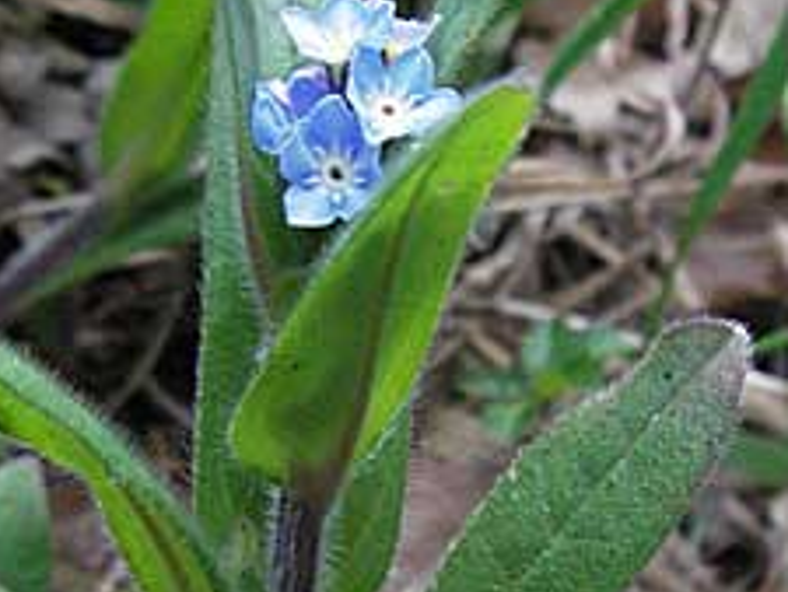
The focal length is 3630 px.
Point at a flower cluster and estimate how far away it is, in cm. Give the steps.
Location: (344, 103)
Opposite edges: (292, 222), (390, 1)
Apparent span = √((390 - 292)² + (222 - 1)²) = 242 px
Physical span ≈ 1.6 cm
Depth = focal length × physical span / apparent span = 3630 × 1.6 / 242 = 24.0 cm
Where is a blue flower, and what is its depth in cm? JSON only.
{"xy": [327, 166], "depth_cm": 24.3}
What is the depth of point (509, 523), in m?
0.261
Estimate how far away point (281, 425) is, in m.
0.245
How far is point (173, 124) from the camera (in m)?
0.388
